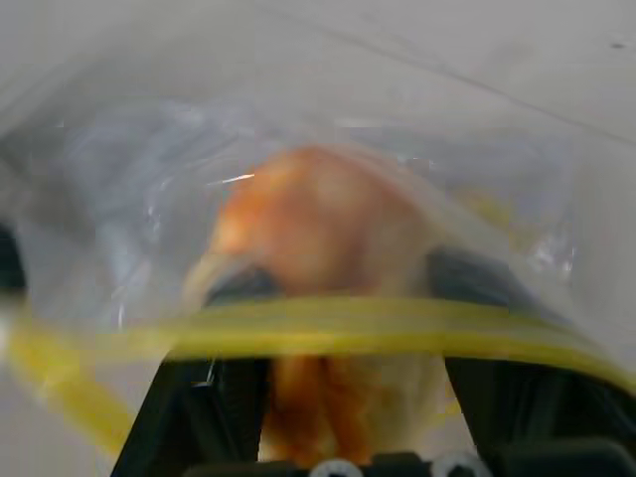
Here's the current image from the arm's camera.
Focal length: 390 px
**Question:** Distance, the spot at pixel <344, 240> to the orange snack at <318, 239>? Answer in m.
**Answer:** 0.007 m.

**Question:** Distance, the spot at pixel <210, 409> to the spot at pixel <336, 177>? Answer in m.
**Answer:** 0.066 m.

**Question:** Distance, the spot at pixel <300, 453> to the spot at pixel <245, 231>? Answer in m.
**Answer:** 0.052 m.

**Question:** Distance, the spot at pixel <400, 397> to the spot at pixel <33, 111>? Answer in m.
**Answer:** 0.283 m.

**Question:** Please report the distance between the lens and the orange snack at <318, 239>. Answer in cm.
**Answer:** 9.7 cm.

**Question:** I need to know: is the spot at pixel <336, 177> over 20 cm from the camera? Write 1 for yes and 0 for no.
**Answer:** 0

